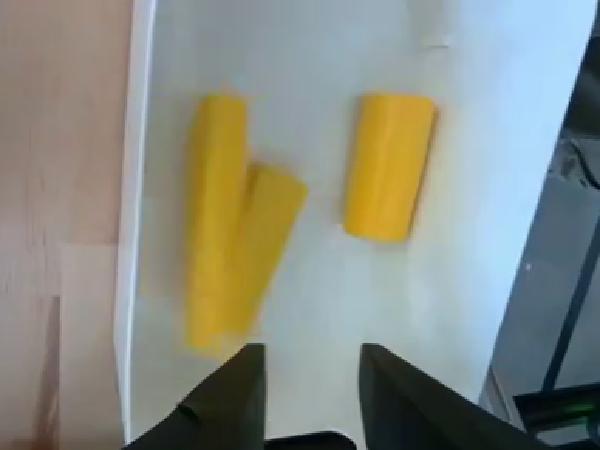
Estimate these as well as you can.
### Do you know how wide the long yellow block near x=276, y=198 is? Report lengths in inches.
About 0.9 inches, judging by the image.

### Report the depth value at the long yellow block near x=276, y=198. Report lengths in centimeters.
I'd estimate 21.9 centimeters.

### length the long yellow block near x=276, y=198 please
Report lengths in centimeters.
8.0 centimeters or so.

